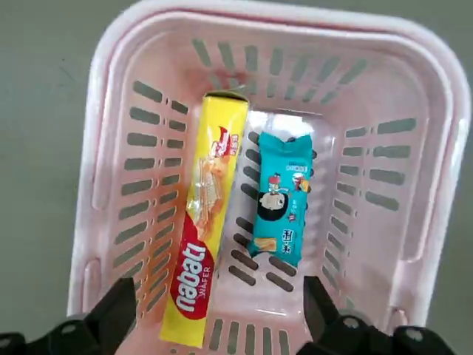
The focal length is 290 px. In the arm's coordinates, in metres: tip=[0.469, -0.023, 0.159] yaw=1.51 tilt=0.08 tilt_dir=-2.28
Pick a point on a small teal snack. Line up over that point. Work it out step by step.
Small teal snack: at (286, 160)
Where the gripper would land: (239, 220)
Error right in the picture: about 0.046 m
Error up in the picture: about 0.063 m
Picture right, in the arm's axes = (cos(yaw), sin(yaw)) = (cos(1.51), sin(1.51)) = (0.061, 0.998)
Picture up, in the arm's axes = (-sin(yaw), cos(yaw)) = (-0.998, 0.061)
Move = error right * picture right + error up * picture up = 0.046 * (0.061, 0.998) + 0.063 * (-0.998, 0.061) = (-0.060, 0.050) m
Goal = tip + move = (0.469, -0.023) + (-0.060, 0.050) = (0.409, 0.027) m
Distance to move = sqrt((-0.060)^2 + 0.050^2) = 0.078 m
Lined up before the move (within 0.02 m)? 0.078 >= 0.02, so no
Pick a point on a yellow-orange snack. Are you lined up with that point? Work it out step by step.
Yellow-orange snack: at (224, 112)
Where the gripper would land: (239, 220)
Error right in the picture: about -0.004 m
Error up in the picture: about 0.098 m
Picture right, in the arm's axes = (cos(yaw), sin(yaw)) = (cos(1.51), sin(1.51)) = (0.061, 0.998)
Picture up, in the arm's axes = (-sin(yaw), cos(yaw)) = (-0.998, 0.061)
Move = error right * picture right + error up * picture up = -0.004 * (0.061, 0.998) + 0.098 * (-0.998, 0.061) = (-0.098, 0.002) m
Goal = tip + move = (0.469, -0.023) + (-0.098, 0.002) = (0.371, -0.021) m
Distance to move = sqrt((-0.098)^2 + 0.002^2) = 0.098 m
Lined up (within 0.02 m)? 0.098 >= 0.02, so no
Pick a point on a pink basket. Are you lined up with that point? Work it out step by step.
Pink basket: at (385, 83)
Where the gripper would land: (239, 220)
Error right in the picture: about 0.099 m
Error up in the picture: about 0.111 m
Picture right, in the arm's axes = (cos(yaw), sin(yaw)) = (cos(1.51), sin(1.51)) = (0.061, 0.998)
Picture up, in the arm's axes = (-sin(yaw), cos(yaw)) = (-0.998, 0.061)
Move = error right * picture right + error up * picture up = 0.099 * (0.061, 0.998) + 0.111 * (-0.998, 0.061) = (-0.105, 0.106) m
Goal = tip + move = (0.469, -0.023) + (-0.105, 0.106) = (0.364, 0.083) m
Distance to move = sqrt((-0.105)^2 + 0.106^2) = 0.149 m
Lined up (within 0.02 m)? 0.149 >= 0.02, so no
